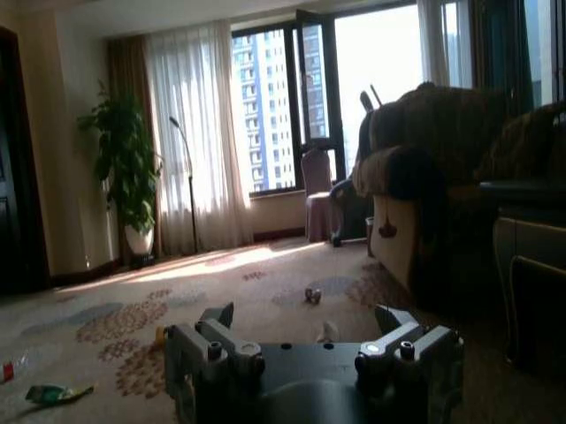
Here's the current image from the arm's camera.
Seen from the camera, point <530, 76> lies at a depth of 315 centimetres.
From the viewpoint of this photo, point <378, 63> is 401 centimetres away.
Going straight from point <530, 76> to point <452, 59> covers 90 centimetres.
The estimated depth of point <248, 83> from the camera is 408 centimetres.
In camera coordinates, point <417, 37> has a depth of 395 centimetres.
